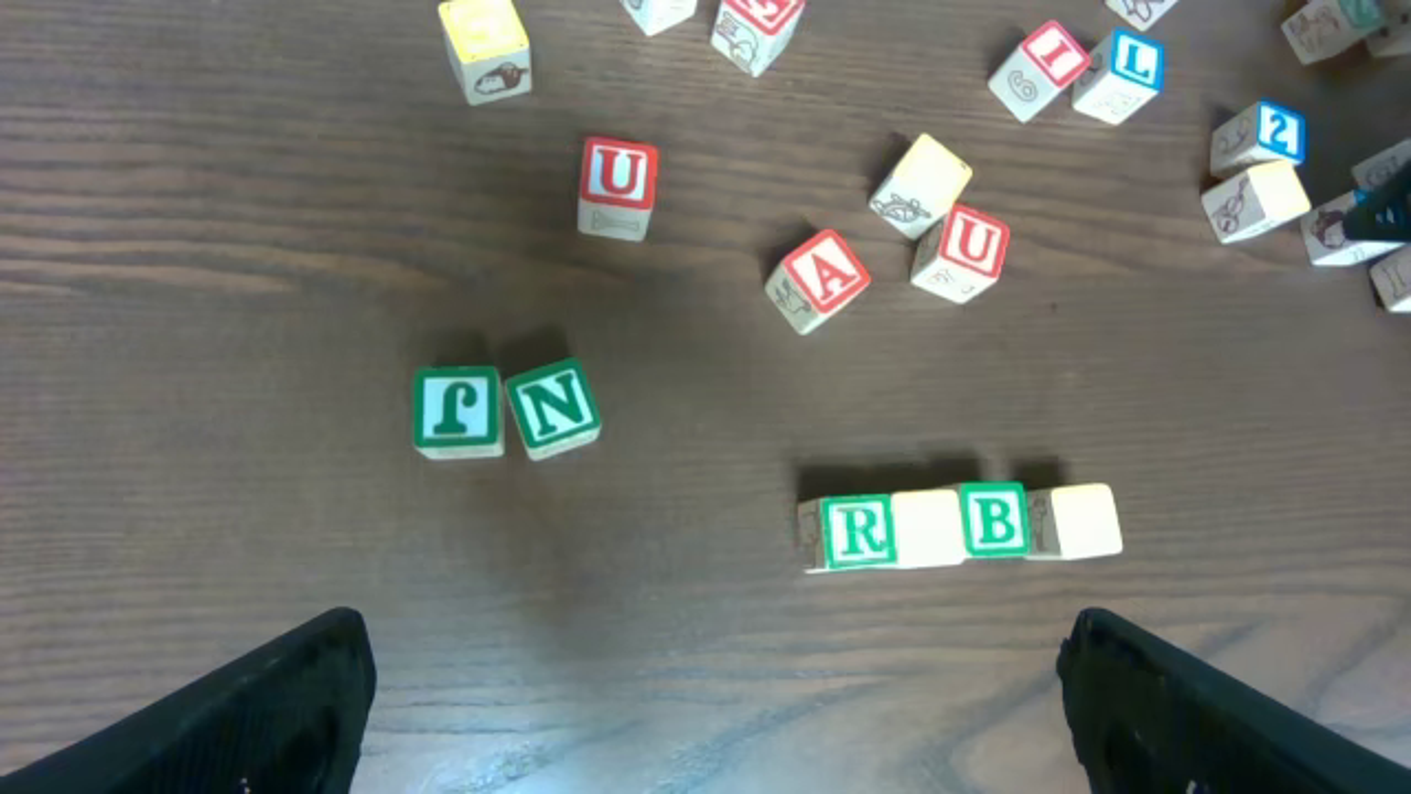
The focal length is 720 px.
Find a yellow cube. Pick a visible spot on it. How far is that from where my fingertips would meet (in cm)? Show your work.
Where the fingertips would meet: at (703, 651), depth ≈ 9.5 cm
Yellow cube: at (488, 40), depth ≈ 29.5 cm
Ahead = object depth - fingertip depth = 29.5 - 9.5 = 20.0 cm
Right of the fingertips ≈ -9.1 cm
Down from the fingertips ≈ -18.2 cm
Total distance = sqrt(ahead^2 + right^2 + down^2) = sqrt(20.0^2 + (-9.1)^2 + (-18.2)^2) = 28.5 cm
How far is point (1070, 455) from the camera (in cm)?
34.3
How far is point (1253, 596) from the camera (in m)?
0.346
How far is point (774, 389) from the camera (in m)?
0.320
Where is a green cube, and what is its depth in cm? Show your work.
Pixel: (552, 395)
Opposite edges: (541, 370), (568, 449)
Span in pixels = sqrt((568 - 541)^2 + (449 - 370)^2) = 83 px
Real span ≈ 3.1 cm
Depth = focal length * real span / span in pixels = 720 * 3.1 / 83 = 26.9 cm
